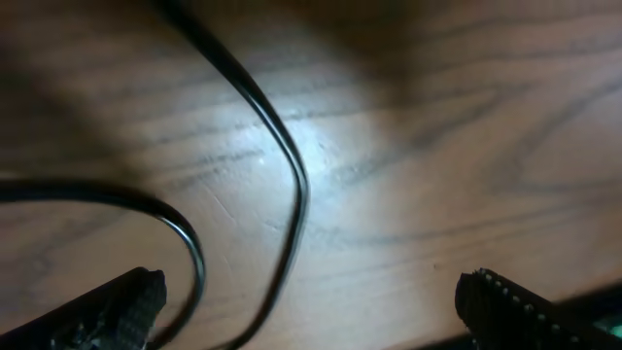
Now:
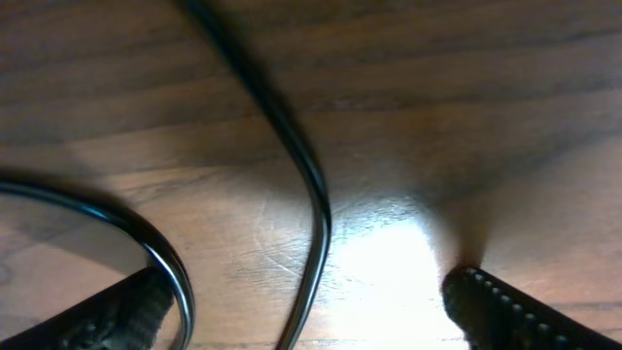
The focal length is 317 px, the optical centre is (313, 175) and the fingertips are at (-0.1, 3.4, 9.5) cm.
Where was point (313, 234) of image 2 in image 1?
[294, 198]
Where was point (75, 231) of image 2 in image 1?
[114, 222]
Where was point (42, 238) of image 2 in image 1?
[84, 231]
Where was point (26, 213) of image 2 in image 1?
[72, 212]
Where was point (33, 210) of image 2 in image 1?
[78, 209]
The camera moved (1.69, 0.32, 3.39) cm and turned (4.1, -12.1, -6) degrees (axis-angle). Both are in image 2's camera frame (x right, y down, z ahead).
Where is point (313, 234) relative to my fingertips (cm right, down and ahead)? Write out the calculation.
In image 1: (294, 198)
Lens distortion: small
Without the rotation = (294, 198) rotated by (-4.1, 12.1, 6) degrees = (358, 223)
Disparity in x = 358 - 313 = 45 px
Pixels from centre = 358 - 313 = 45 px
Depth = (focal length × move right - pixels from centre × move ahead) / disparity = (317 × 1.69 - 45 × 3.39) / 45 = (535.73 - 152.55) / 45 = 383.18 / 45 = 8.5 cm
Right of the camera = (x - centre x) × depth / focal length = (313 - 313) × 8.5 / 317 = 0.0 cm
Down from the camera = (y - centre y) × depth / focal length = (234 - 175) × 8.5 / 317 = 1.6 cm
From the fingertips = (right, down, depth) - fingertips = (0.0, 1.6, 8.5) - (-0.1, 3.4, 9.5) = (0.1, -1.8, -1.0) cm
Would the fingertips close on that exact spot? no
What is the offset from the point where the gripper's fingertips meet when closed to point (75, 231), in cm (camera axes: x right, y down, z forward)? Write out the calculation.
In image 1: (114, 222)
Lens distortion: small
Without the rotation = (114, 222) rotated by (-4.1, 12.1, 6) degrees = (192, 224)
Disparity in x = 192 - 75 = 117 px
Pixels from centre = 192 - 313 = -121 px
Depth = (focal length × move right - pixels from centre × move ahead) / disparity = (317 × 1.69 - (-121) × 3.39) / 117 = (535.73 - (-410.19)) / 117 = 945.92 / 117 = 8.1 cm
Right of the camera = (x - centre x) × depth / focal length = (75 - 313) × 8.1 / 317 = -6.1 cm
Down from the camera = (y - centre y) × depth / focal length = (231 - 175) × 8.1 / 317 = 1.4 cm
From the fingertips = (right, down, depth) - fingertips = (-6.1, 1.4, 8.1) - (-0.1, 3.4, 9.5) = (-6.0, -2.0, -1.4) cm
Would the fingertips close on that exact spot? no
